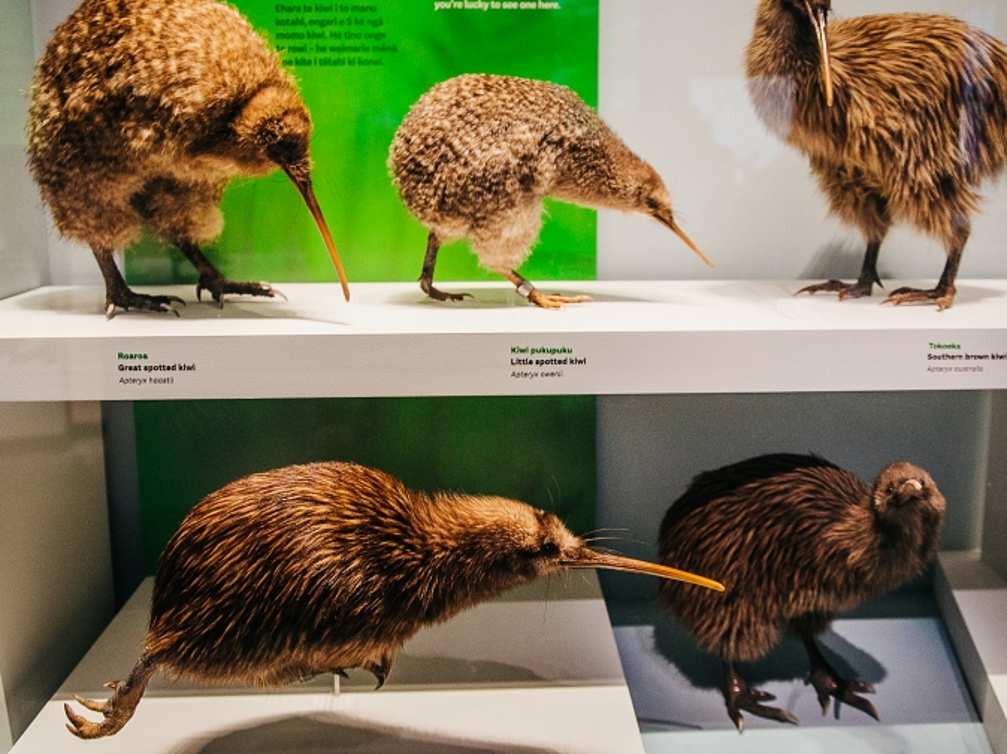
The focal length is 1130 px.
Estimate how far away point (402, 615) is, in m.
1.003
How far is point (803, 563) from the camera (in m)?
1.130
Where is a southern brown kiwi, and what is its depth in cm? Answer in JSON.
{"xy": [885, 112], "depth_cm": 115.1}
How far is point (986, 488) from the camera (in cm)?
125.4
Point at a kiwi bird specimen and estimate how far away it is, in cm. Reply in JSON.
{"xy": [330, 575], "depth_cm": 98.3}
